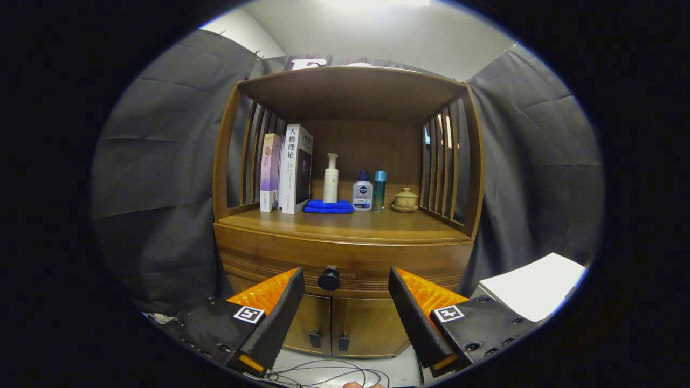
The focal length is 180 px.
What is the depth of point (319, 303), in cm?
31.0
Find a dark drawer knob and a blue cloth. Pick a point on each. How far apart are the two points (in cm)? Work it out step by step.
Dark drawer knob: at (329, 279), depth ≈ 26.6 cm
Blue cloth: at (341, 208), depth ≈ 48.4 cm
Gap in the image plane ≈ 12.7 cm
Depth gap = 48.4 - 26.6 = 21.8 cm
Total distance = √(gap in the image plane² + depth gap²) = √(12.7² + 21.8²) = 25.2 cm
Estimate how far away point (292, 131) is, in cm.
41.7
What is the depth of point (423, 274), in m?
0.29
